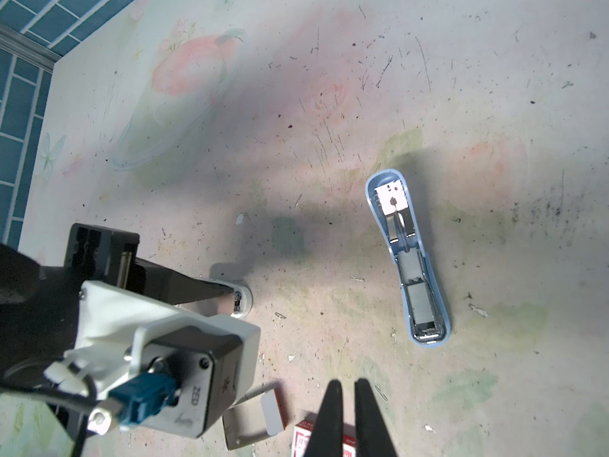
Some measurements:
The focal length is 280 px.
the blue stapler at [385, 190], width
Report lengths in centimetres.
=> 2.3 cm
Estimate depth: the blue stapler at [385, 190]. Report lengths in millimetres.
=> 189 mm
